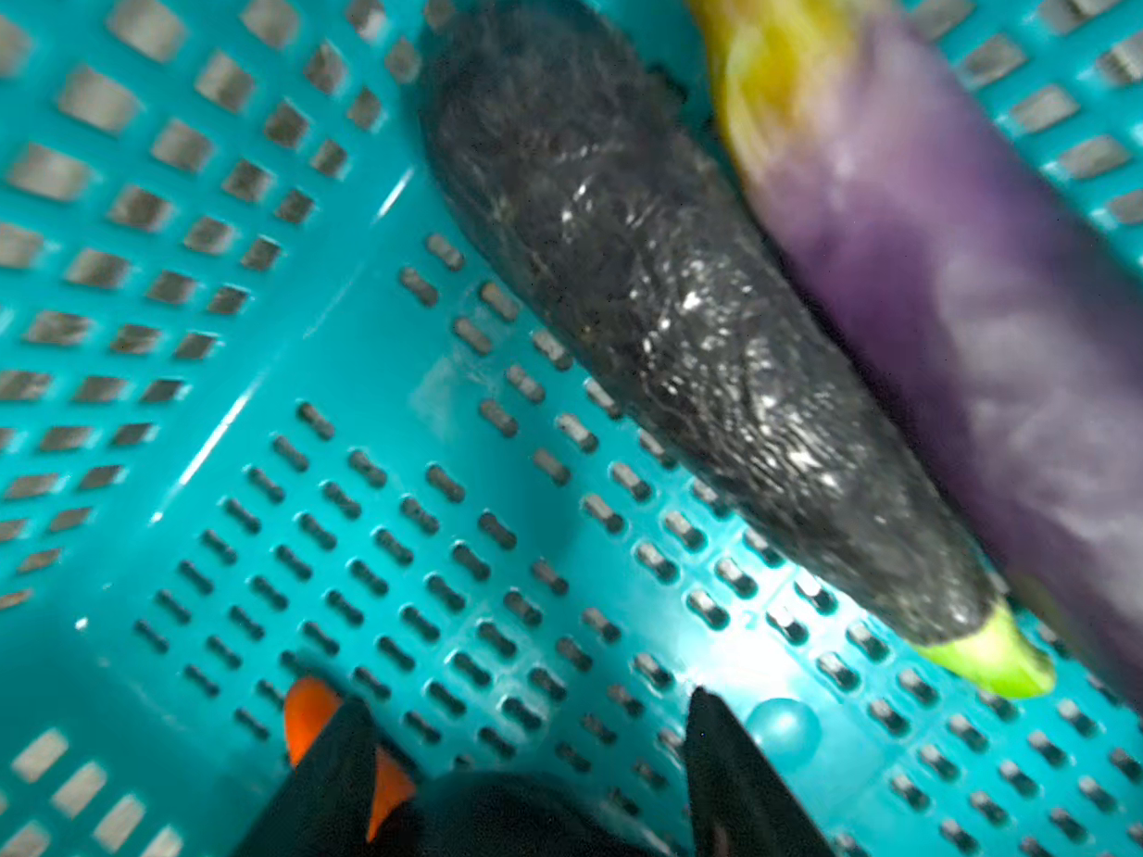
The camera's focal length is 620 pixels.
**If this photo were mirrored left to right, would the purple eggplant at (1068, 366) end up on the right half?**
No.

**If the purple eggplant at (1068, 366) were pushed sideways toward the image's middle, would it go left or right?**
Left.

